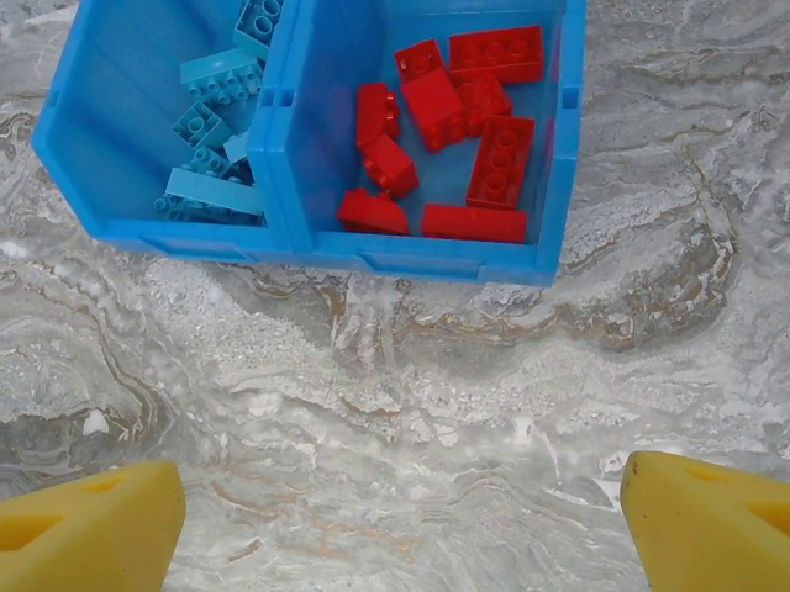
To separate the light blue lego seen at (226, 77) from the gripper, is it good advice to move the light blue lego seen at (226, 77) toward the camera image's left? Yes.
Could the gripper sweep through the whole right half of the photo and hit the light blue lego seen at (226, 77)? No.
